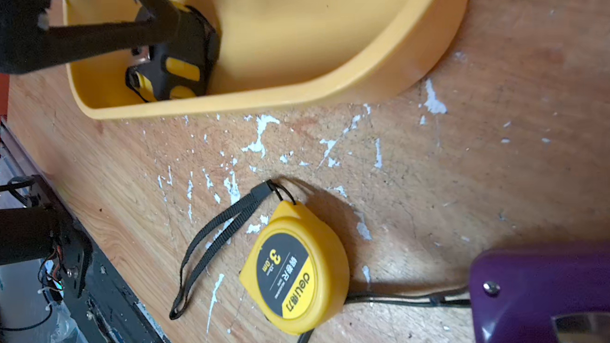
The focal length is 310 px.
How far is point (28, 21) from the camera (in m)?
0.115
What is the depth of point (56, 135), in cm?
40.4
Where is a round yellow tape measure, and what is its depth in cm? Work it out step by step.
Location: (293, 275)
Endpoints: (258, 238), (341, 309)
Apparent size = sqrt((341 - 258)^2 + (309 - 238)^2) = 109 px
Physical size ≈ 5.5 cm
Distance = focal length * physical size / apparent size = 310 * 5.5 / 109 = 15.6 cm
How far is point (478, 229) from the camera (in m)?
0.130
